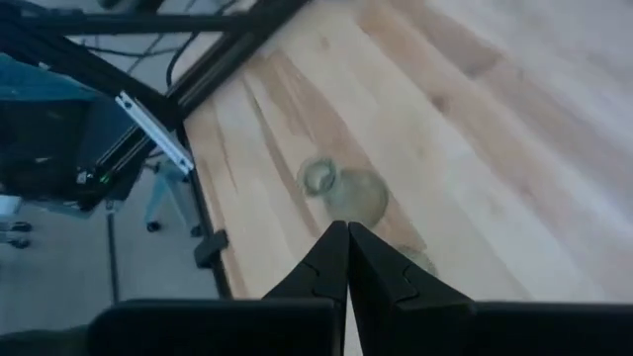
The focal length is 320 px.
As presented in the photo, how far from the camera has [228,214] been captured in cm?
43.2

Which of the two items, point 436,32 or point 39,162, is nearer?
point 436,32

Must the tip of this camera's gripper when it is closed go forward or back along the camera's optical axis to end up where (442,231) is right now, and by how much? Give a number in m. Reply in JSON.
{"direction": "forward", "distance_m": 0.186}

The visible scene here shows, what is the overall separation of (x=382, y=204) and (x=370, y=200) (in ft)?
0.042

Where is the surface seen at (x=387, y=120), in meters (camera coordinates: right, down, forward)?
(0.079, -0.066, 0.362)

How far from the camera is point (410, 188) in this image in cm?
32.3

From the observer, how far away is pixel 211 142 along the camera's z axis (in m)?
0.501

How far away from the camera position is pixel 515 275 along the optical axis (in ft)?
0.845

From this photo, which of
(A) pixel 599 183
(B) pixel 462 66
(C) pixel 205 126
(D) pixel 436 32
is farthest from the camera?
(C) pixel 205 126

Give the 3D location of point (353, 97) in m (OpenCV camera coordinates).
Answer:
(0.045, -0.100, 0.396)

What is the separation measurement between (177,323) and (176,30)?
52.1 centimetres

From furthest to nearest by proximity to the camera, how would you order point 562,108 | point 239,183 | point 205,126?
point 205,126
point 239,183
point 562,108

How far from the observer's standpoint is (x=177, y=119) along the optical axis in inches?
21.86

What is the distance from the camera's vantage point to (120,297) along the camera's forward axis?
1.791 metres

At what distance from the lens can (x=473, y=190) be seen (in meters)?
0.294

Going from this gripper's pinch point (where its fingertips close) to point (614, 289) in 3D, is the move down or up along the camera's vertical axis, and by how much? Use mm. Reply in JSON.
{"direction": "down", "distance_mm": 61}

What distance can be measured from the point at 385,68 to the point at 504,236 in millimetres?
229

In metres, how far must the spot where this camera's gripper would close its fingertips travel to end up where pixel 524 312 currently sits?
0.076

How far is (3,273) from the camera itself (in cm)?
258.0

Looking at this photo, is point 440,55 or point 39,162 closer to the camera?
point 440,55

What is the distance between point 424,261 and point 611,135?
0.597 feet

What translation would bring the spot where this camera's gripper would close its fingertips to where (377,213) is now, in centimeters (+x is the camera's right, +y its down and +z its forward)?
(5.1, 1.7, 22.0)

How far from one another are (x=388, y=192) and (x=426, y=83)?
13.0 cm

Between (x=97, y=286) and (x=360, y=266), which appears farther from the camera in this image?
(x=97, y=286)

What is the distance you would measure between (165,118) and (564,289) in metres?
0.564

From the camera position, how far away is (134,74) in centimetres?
50.6

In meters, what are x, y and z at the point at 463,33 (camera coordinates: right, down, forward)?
(0.161, -0.160, 0.351)
